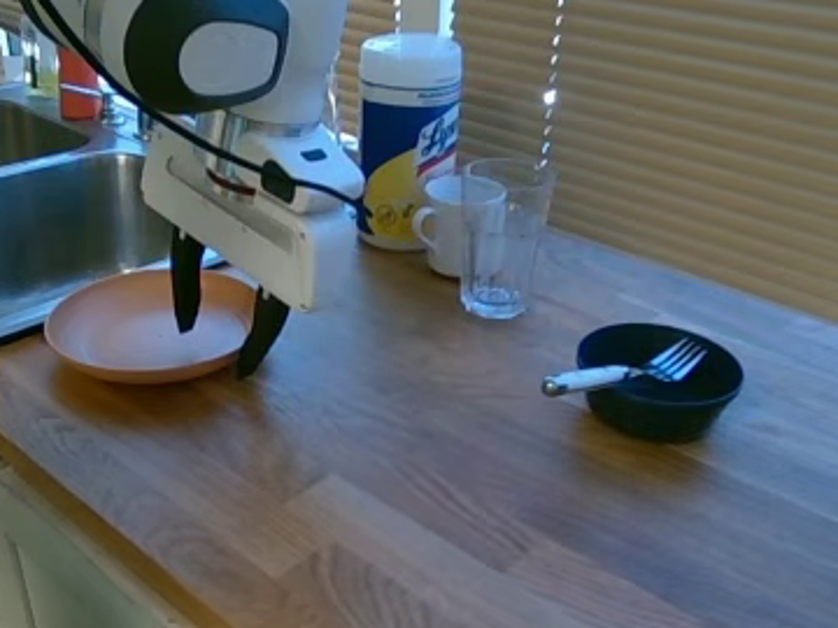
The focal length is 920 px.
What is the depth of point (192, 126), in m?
0.69
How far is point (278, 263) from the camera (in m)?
0.65
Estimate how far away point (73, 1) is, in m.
0.54
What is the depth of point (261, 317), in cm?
69.4
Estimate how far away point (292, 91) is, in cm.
60.1
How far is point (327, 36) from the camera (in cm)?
58.7
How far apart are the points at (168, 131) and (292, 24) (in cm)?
17.0
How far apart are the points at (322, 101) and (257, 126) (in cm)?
5.4
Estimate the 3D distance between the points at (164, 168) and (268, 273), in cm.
13.0
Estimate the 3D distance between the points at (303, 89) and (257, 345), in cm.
19.9
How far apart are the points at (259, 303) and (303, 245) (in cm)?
8.5
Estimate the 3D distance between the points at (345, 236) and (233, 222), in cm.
9.1
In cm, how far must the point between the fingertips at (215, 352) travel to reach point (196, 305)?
4.3
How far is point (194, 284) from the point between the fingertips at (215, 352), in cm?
5.8
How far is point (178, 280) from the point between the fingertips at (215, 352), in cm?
6.7
